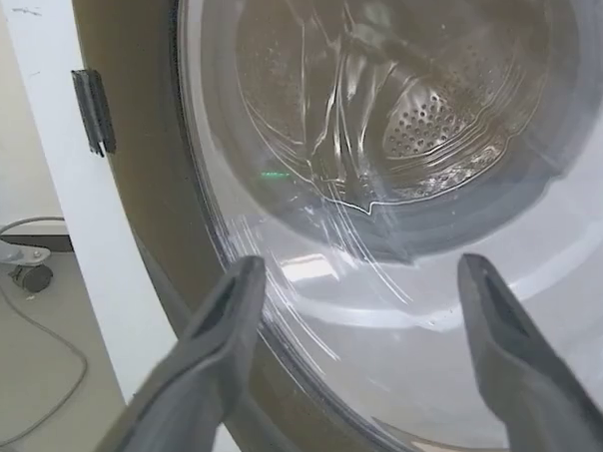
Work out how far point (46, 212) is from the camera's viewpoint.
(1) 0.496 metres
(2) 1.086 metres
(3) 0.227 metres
(2)
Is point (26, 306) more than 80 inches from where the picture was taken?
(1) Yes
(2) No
(2)
